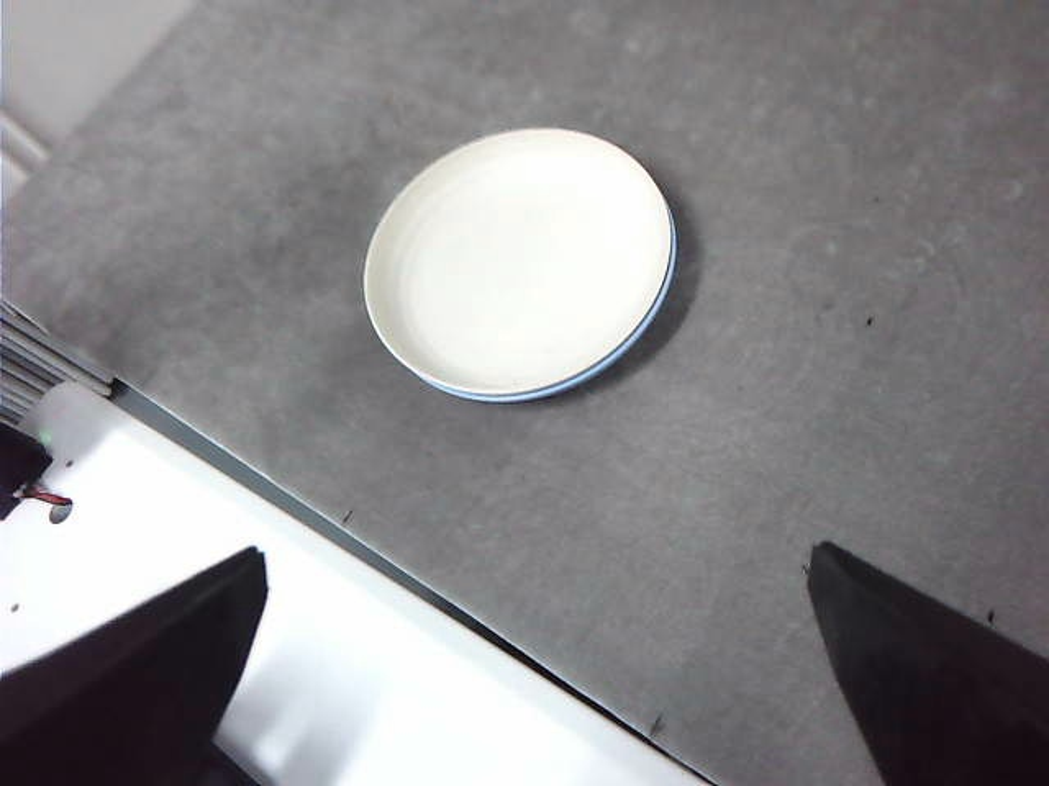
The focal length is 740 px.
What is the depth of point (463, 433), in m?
0.464
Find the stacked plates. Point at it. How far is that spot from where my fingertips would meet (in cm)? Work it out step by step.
Where the fingertips would meet: at (543, 567), depth ≈ 12.3 cm
Stacked plates: at (522, 264), depth ≈ 50.0 cm
Ahead = object depth - fingertip depth = 50.0 - 12.3 = 37.7 cm
Right of the fingertips ≈ -1.2 cm
Down from the fingertips ≈ -11.5 cm
Straight-line distance = √(ahead² + right² + down²) = √(37.7² + (-1.2)² + (-11.5)²) = 39.4 cm
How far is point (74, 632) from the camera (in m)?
0.471
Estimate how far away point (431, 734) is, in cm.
38.3
